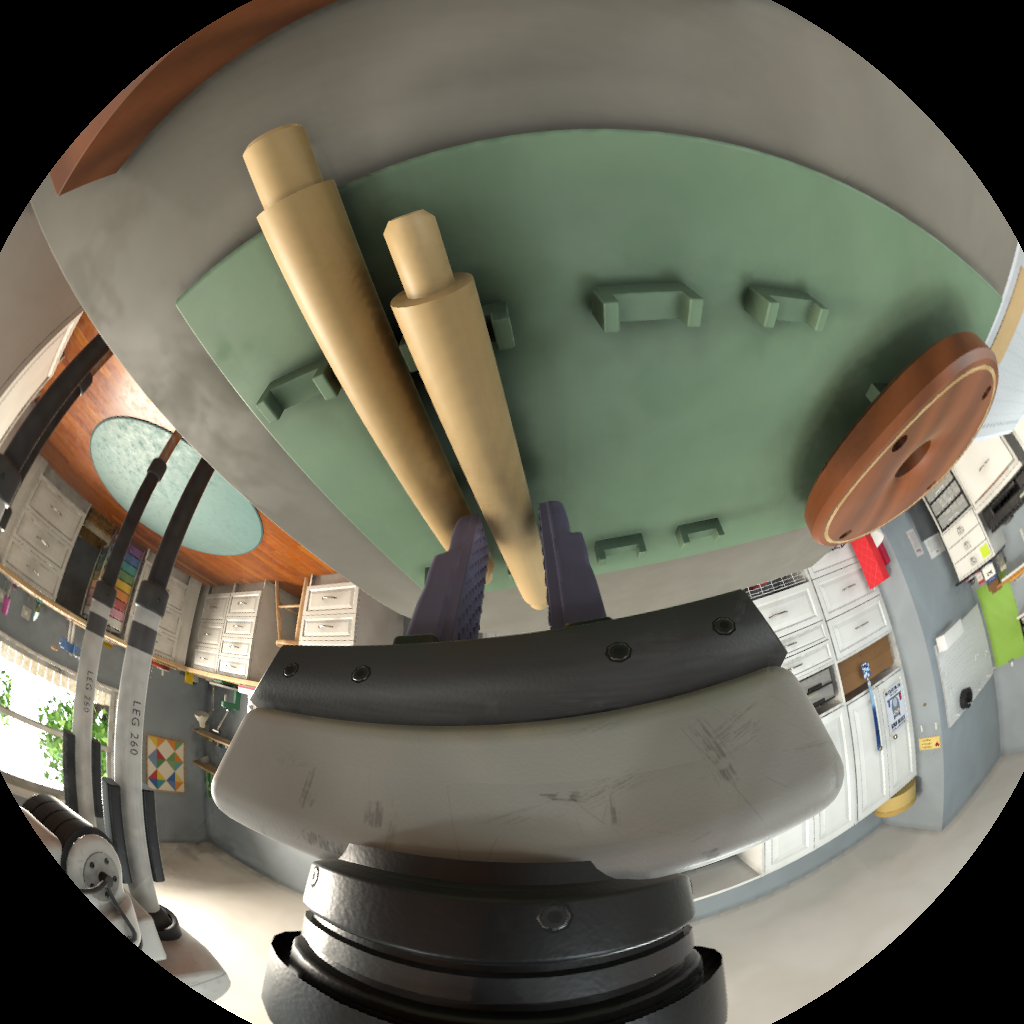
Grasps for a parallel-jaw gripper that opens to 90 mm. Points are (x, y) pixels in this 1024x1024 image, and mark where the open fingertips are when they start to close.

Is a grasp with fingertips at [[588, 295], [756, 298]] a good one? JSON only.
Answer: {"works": false, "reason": "blocked"}

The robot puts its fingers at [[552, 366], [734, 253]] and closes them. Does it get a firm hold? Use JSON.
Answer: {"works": true}

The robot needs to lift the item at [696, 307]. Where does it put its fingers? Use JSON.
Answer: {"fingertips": [[640, 344], [641, 251]]}

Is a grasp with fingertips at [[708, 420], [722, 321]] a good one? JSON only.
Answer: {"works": false, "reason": "misses"}

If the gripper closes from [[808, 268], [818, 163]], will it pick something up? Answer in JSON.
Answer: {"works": false, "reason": "misses"}

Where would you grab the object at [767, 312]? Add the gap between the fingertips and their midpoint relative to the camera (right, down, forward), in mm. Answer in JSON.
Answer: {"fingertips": [[771, 340], [789, 263]], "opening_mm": 33, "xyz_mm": [96, -75, 81]}

